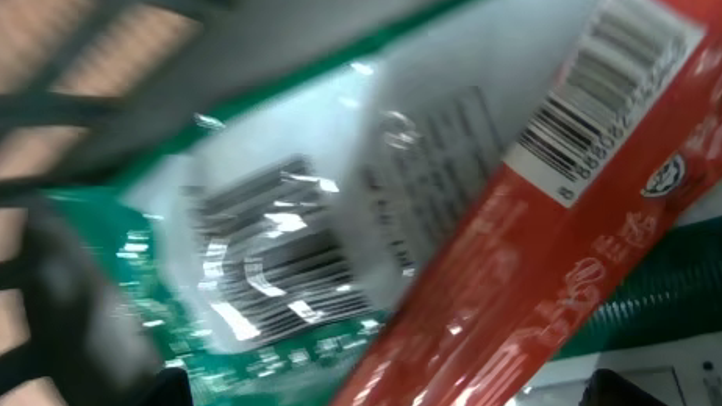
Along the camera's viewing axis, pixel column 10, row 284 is 129 mm out.
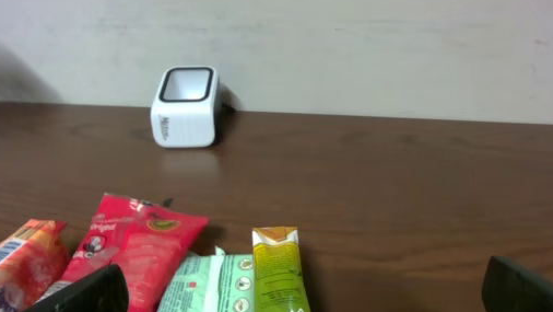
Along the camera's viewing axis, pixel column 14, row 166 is 498 mm out.
